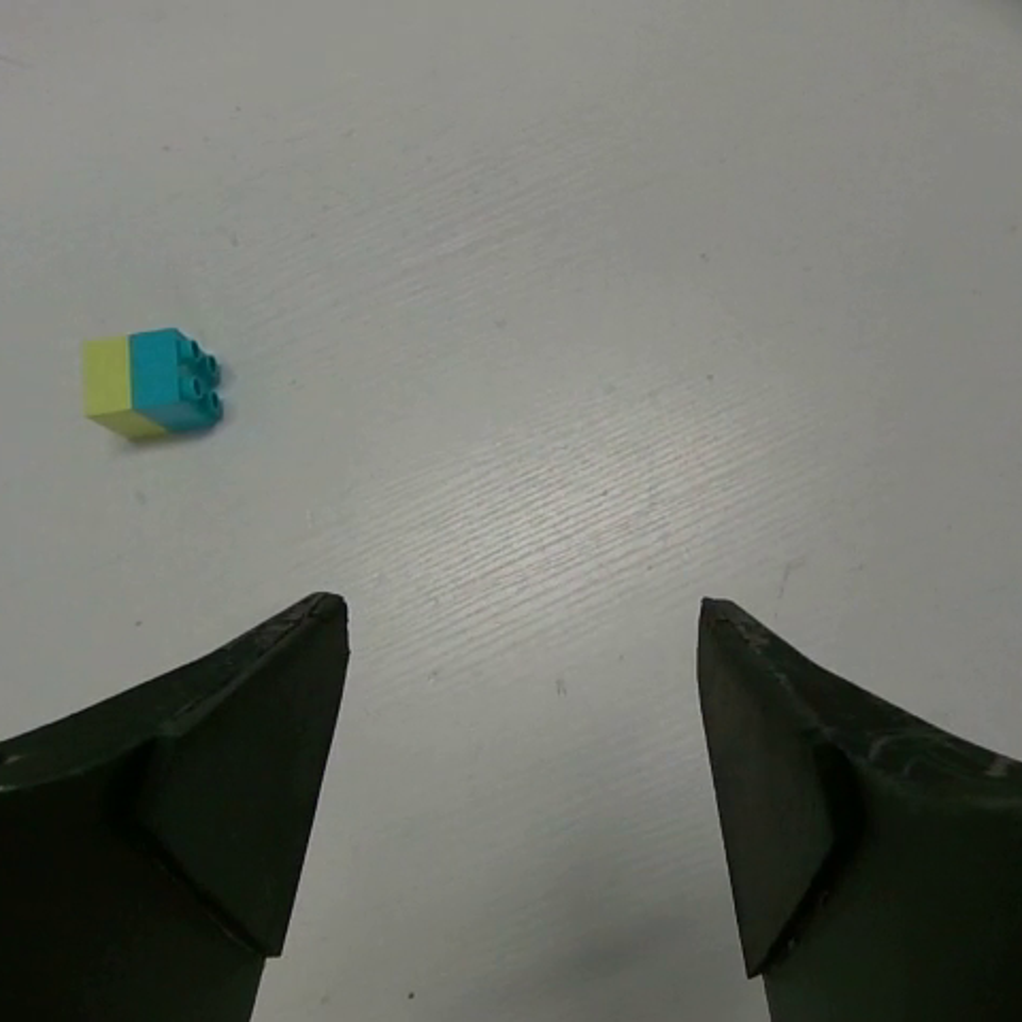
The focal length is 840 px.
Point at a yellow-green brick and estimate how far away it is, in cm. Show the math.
Position in the image: (107, 388)
Opposite edges: (91, 341), (132, 437)
Span in the image = √((132 − 91)² + (437 − 341)²) = 104 px
Actual span ≈ 4.1 cm
Depth = focal length × actual span / span in the image = 840 × 4.1 / 104 = 33.1 cm
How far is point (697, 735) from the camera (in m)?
0.32
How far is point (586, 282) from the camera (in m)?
0.36
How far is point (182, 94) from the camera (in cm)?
38.8
